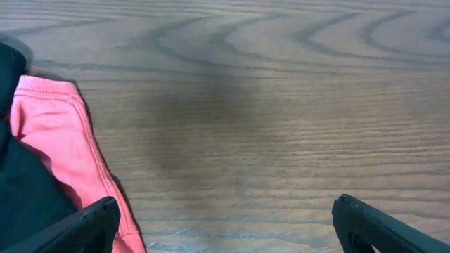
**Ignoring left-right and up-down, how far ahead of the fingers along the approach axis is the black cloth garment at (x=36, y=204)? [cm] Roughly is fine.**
8

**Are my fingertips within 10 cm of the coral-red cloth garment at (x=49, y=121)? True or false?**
false

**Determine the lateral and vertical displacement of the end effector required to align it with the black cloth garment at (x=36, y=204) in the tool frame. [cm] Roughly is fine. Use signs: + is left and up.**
[17, -8]

